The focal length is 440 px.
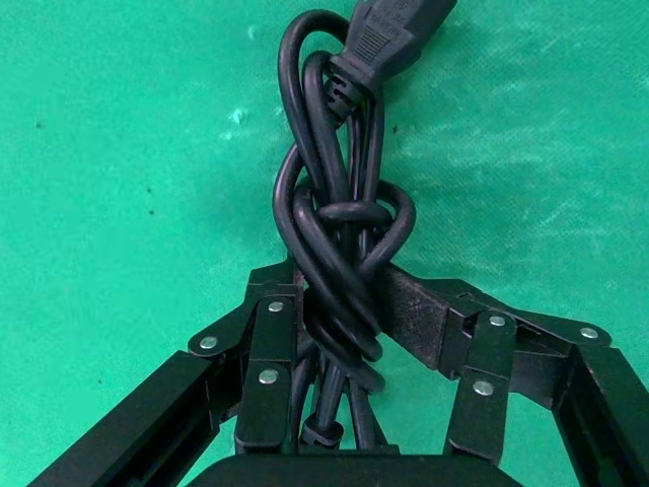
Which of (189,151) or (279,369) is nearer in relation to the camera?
(279,369)

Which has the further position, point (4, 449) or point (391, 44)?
point (4, 449)

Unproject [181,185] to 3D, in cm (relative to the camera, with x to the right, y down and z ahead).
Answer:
(-5.1, -2.1, 15.5)

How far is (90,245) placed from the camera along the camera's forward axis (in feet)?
0.54

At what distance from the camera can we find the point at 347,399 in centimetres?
16.5

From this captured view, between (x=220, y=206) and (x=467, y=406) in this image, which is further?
(x=220, y=206)

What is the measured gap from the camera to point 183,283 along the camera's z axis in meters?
0.16

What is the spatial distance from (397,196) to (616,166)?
0.07 m

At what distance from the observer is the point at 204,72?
145mm

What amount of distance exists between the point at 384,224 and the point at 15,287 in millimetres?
151

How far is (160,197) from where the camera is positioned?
15.7 centimetres

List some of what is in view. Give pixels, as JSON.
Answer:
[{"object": "power cord", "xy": [339, 232]}]

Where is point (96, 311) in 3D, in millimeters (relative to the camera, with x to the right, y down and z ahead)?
(-91, 27, 171)

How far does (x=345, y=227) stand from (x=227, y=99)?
5.9cm

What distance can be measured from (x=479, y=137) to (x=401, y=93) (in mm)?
28

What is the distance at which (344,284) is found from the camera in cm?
13.3

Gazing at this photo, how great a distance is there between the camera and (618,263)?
0.14 metres

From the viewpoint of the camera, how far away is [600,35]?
0.13 m
